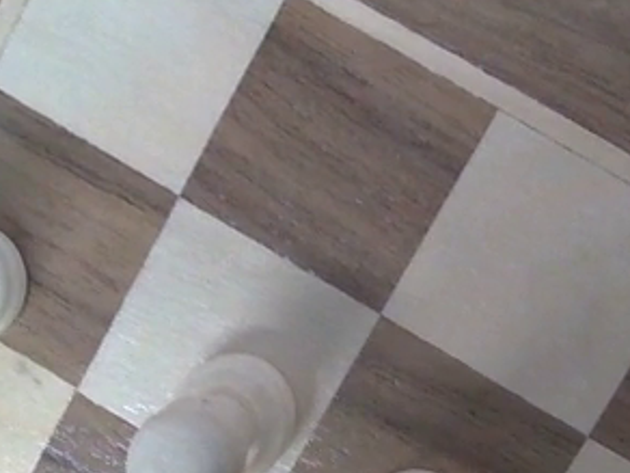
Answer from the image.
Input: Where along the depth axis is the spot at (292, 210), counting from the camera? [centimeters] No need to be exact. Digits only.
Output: 11
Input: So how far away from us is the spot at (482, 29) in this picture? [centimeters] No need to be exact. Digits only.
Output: 11
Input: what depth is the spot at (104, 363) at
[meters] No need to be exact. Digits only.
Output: 0.12
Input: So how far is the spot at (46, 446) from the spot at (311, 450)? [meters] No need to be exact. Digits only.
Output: 0.04
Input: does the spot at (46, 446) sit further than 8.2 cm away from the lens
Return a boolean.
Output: true
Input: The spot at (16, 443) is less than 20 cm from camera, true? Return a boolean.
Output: true
